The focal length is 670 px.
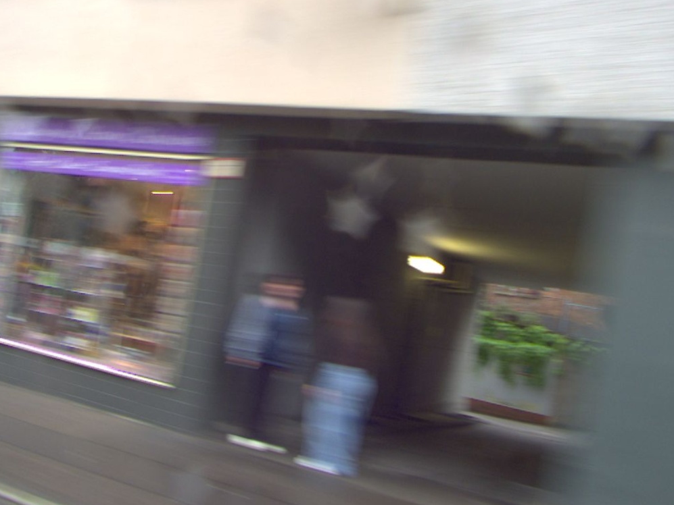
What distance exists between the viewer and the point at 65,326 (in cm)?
835

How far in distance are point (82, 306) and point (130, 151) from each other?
271 centimetres

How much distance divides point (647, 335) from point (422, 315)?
7795 millimetres

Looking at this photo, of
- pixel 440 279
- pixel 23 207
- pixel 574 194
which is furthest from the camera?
pixel 440 279

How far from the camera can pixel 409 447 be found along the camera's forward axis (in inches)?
368

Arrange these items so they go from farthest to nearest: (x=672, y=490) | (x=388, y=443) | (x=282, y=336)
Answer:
(x=388, y=443) > (x=282, y=336) > (x=672, y=490)

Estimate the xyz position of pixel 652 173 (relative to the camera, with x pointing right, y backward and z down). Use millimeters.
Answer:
(2434, -5385, -578)

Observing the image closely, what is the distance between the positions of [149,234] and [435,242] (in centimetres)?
517

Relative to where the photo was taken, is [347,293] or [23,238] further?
[347,293]

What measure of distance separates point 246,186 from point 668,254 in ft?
13.1

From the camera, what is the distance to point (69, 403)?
7289 millimetres

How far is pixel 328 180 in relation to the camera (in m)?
8.81

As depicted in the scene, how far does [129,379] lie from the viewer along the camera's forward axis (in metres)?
7.37

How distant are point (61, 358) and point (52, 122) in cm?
275

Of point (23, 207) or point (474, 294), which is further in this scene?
point (474, 294)

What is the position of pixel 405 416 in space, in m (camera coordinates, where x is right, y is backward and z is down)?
(1.35, -13.12, 3.13)

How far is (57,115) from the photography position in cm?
794

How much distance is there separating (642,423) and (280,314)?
11.2 ft

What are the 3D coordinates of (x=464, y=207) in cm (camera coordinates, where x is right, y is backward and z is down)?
(168, -904, -56)

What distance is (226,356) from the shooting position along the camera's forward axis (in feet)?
22.7

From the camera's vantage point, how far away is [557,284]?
605 inches

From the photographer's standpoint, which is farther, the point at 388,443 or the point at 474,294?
the point at 474,294

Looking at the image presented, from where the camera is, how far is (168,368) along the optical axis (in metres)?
6.80
